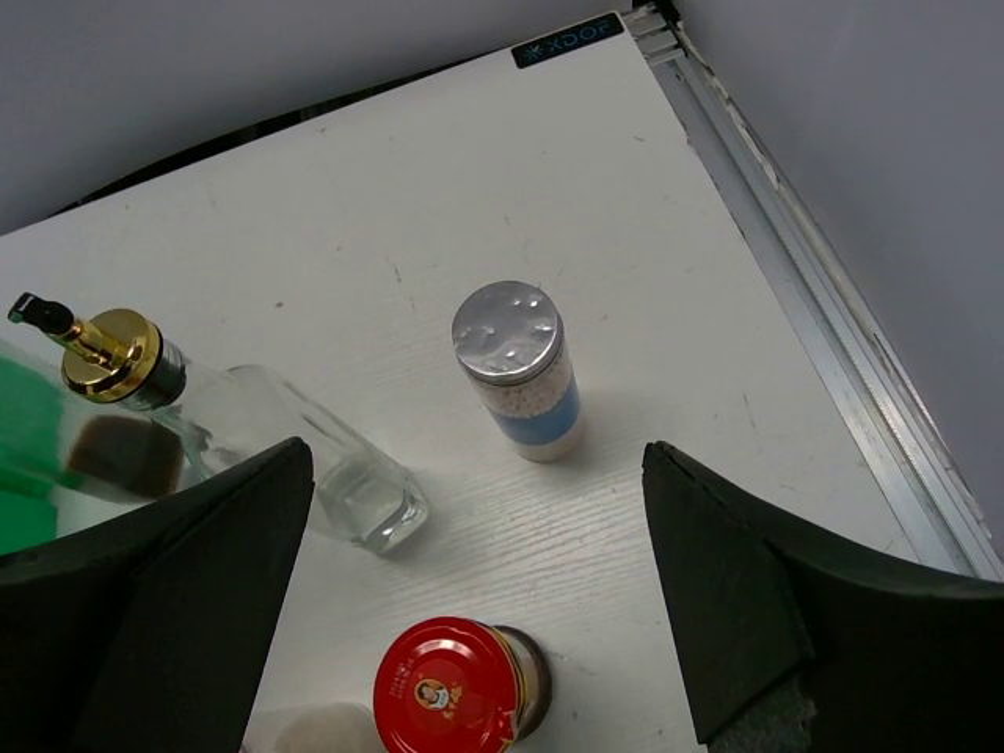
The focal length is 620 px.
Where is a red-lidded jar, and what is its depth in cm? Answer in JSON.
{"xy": [461, 686], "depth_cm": 26.7}
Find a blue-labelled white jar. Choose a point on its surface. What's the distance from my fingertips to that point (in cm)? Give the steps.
Where the fingertips would meet: at (476, 454), depth ≈ 14.9 cm
Blue-labelled white jar: at (510, 345), depth ≈ 31.3 cm
Forward = object depth - fingertip depth = 31.3 - 14.9 = 16.4 cm
Right of the fingertips ≈ 1.0 cm
Down from the fingertips ≈ -3.7 cm
Total distance = √(forward² + right² + down²) = √(16.4² + 1.0² + (-3.7)²) = 16.8 cm
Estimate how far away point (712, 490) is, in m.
0.11
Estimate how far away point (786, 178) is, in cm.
53.2
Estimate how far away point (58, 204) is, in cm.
69.6
